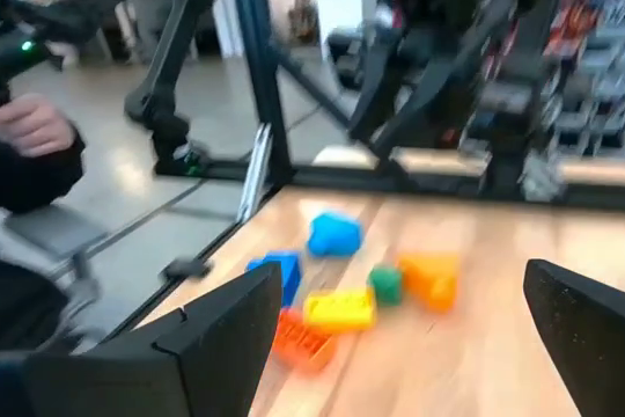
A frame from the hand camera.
Exceeds 8 cm in width: the yellow brick at pixel (x=339, y=312)? Return JSON.
Answer: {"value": false}
Estimate how far from the lens the yellow brick at pixel (x=339, y=312) is. (Unit: cm) Return JSON.
Answer: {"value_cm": 35.2}
What length does the yellow brick at pixel (x=339, y=312) have? (Unit: cm) Return JSON.
Answer: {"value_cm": 6.8}
